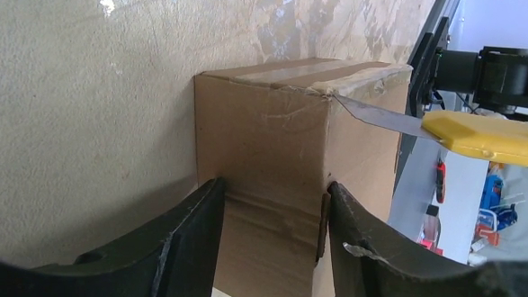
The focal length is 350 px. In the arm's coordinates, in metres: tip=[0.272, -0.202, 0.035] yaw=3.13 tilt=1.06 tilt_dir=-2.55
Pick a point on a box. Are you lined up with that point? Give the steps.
Box: pixel (274, 133)
Spot straight below the gripper: (218, 168)
Offset right in the image ≈ -0.009 m, after correcting for the viewing angle (in raw pixels, the point is right of the landing spot)
Offset up in the image ≈ 0.028 m
Image right, in the arm's axes = (cos(yaw), sin(yaw)) = (cos(3.13), sin(3.13)) = (-1.000, 0.012)
Image up, in the arm's axes = (-sin(yaw), cos(yaw)) = (-0.012, -1.000)
Move = offset right · image right + offset up · image up = -0.009 · (-1.000, 0.012) + 0.028 · (-0.012, -1.000) = (0.009, -0.028) m
New position = tip + move = (0.272, -0.202) + (0.009, -0.028) = (0.281, -0.230) m
Distance to move = √(0.009² + (-0.028)²) = 0.029 m
Lined up (within 0.02 m)? 0.029 ≥ 0.02, so no
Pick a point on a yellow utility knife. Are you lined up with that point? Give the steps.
Yellow utility knife: pixel (495, 139)
Spot straight below the gripper: (218, 168)
Offset right in the image ≈ 0.001 m
Offset up in the image ≈ 0.037 m
Image right, in the arm's axes = (cos(yaw), sin(yaw)) = (cos(3.13), sin(3.13)) = (-1.000, 0.012)
Image up, in the arm's axes = (-sin(yaw), cos(yaw)) = (-0.012, -1.000)
Move = offset right · image right + offset up · image up = 0.001 · (-1.000, 0.012) + 0.037 · (-0.012, -1.000) = (-0.001, -0.037) m
New position = tip + move = (0.272, -0.202) + (-0.001, -0.037) = (0.271, -0.239) m
Distance to move = √((-0.001)² + (-0.037)²) = 0.037 m
Lined up (within 0.02 m)? 0.037 ≥ 0.02, so no
